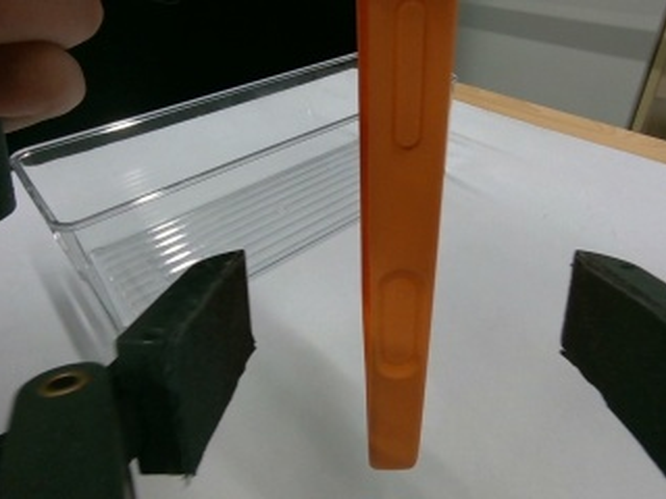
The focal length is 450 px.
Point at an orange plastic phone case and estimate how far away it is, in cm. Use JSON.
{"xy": [406, 25], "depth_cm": 5.9}
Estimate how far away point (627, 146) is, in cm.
42.7
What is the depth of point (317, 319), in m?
0.238
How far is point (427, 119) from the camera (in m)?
0.064
